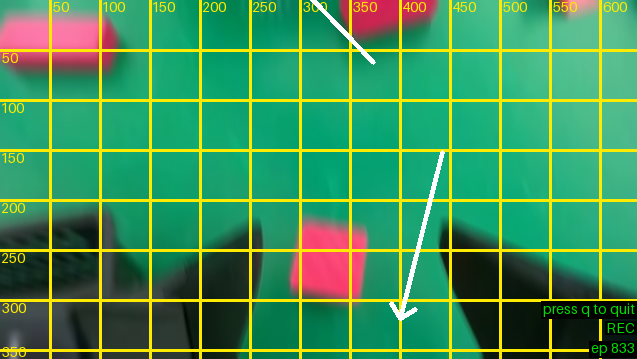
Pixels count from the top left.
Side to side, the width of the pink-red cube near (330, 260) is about 27 mm.
